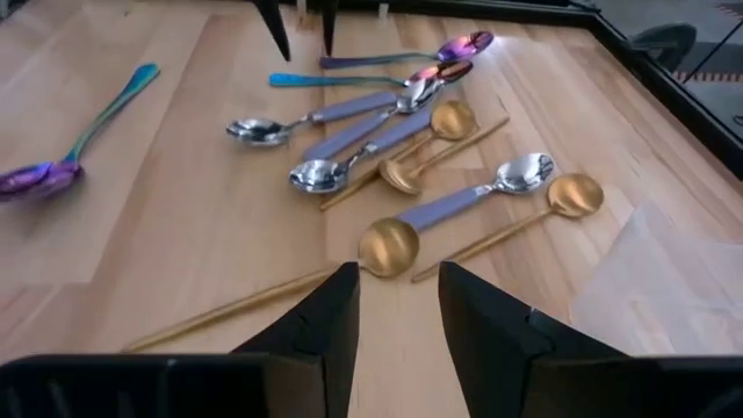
Q: After a quarter turn clockwise of the image, which of the iridescent spoon located at (468, 45) or the silver spoon located at (523, 174) lies closer to the right edge?
A: the iridescent spoon
Q: Zoomed in at the bottom of this image and scrolling up, which of the silver spoon located at (523, 174) or the iridescent spoon located at (468, 45) comes into view first?
A: the silver spoon
Q: If this photo were rotated 180 degrees, which side would the silver spoon located at (523, 174) be on, left or right?
A: left
